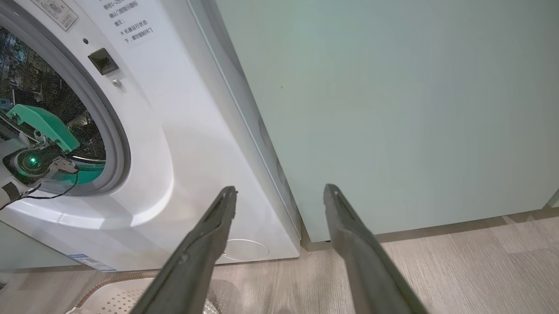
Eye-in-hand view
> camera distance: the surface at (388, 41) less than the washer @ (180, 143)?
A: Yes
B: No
A
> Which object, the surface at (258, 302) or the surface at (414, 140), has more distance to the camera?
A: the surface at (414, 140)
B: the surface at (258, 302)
B
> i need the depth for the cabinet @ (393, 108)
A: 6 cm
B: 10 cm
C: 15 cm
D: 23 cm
D
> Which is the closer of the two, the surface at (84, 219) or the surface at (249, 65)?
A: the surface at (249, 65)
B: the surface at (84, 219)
A
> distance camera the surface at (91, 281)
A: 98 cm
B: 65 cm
B
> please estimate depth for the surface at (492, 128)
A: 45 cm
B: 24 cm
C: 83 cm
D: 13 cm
B
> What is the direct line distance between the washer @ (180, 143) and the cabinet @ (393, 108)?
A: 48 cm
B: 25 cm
B
